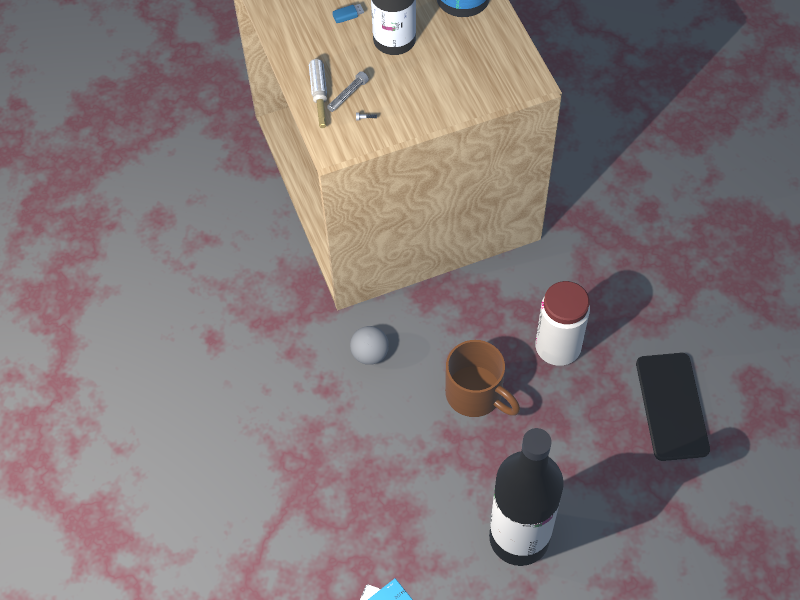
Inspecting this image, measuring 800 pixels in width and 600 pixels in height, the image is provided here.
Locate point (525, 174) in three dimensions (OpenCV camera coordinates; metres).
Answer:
(0.162, -0.162, 1.671)

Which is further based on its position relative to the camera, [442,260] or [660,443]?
[442,260]

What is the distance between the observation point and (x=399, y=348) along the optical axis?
69.01 inches

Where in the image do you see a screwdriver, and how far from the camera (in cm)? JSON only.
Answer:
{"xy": [318, 88], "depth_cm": 154.4}

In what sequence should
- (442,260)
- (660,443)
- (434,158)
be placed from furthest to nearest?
(442,260) → (660,443) → (434,158)

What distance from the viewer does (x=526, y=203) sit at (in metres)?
1.734

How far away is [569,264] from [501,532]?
0.446 meters

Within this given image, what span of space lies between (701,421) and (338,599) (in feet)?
1.708

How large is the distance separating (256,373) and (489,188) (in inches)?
15.67

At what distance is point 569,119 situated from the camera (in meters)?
1.936

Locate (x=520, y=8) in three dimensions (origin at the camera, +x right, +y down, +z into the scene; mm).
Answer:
(190, -460, 2044)

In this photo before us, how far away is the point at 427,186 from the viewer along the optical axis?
5.272 ft

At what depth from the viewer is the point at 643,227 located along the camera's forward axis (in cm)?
184.0

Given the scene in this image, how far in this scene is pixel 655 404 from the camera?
169.6 centimetres

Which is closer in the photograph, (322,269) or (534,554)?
(534,554)

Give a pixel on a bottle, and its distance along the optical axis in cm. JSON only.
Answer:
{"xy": [526, 501], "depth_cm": 142.8}

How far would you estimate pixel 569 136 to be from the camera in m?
1.921

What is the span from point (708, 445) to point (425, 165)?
51.6cm

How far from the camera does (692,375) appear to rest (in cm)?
171.5
